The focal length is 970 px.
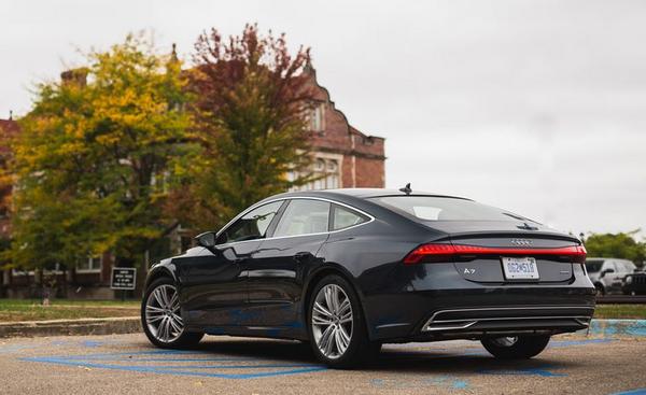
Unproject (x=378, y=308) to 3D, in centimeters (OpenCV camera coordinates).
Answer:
(42, 84, 732)

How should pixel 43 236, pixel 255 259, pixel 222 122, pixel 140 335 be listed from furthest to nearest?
pixel 43 236
pixel 222 122
pixel 140 335
pixel 255 259

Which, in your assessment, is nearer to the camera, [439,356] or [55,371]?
[55,371]

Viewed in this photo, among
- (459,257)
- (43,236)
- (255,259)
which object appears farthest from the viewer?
(43,236)

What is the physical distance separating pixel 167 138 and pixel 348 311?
1368 inches

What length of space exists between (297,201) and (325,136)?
4608 centimetres

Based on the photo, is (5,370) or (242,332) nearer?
(5,370)

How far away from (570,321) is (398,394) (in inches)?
83.2

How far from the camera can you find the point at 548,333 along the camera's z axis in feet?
25.0

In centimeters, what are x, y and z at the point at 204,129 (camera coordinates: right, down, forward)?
(-359, -205, 2930)

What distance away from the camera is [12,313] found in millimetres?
15664

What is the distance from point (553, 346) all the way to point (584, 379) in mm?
3325

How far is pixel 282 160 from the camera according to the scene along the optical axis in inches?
1108

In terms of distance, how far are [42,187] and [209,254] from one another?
34.3 m

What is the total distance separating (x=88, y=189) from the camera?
42062mm

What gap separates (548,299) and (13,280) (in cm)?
5076

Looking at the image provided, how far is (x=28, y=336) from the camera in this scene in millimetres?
11516

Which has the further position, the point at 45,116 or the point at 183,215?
the point at 45,116

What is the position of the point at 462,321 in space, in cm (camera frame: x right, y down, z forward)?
(102, 91, 712)

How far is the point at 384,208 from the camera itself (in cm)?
787

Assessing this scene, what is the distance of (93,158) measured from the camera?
42375 millimetres

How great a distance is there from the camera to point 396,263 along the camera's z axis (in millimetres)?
7277

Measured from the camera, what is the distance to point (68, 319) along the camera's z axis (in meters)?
13.1
